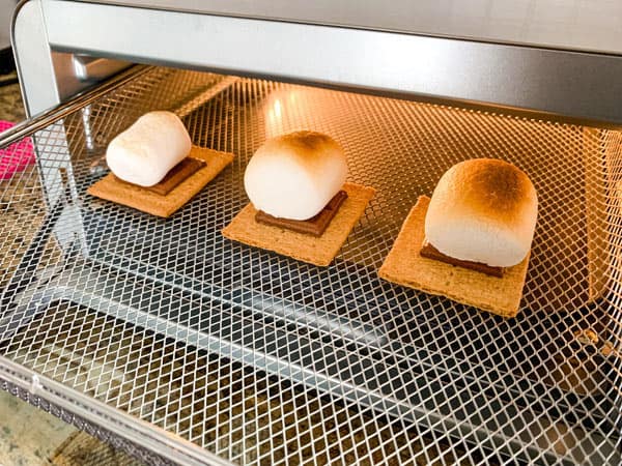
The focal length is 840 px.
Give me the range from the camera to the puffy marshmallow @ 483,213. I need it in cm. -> It's roughly 38.9 cm from the lens.
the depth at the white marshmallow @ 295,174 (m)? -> Roughly 0.416 m.
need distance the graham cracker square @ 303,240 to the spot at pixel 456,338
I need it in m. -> I'd say 0.094 m.
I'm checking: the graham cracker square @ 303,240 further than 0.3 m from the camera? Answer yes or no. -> Yes
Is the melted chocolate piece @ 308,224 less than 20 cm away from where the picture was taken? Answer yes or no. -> No
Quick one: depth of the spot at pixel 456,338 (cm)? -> Roughly 37.9 cm from the viewpoint.
